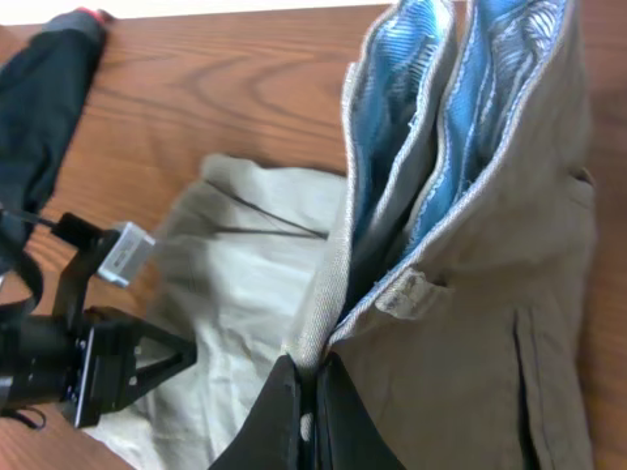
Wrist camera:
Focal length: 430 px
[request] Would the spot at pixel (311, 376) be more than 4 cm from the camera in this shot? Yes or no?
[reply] Yes.
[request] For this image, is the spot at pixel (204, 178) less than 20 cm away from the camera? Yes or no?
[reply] No.
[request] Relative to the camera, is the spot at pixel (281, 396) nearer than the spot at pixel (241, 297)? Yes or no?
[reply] Yes.
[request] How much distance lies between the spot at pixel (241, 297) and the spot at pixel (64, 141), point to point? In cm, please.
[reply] My estimate is 35.8 cm.
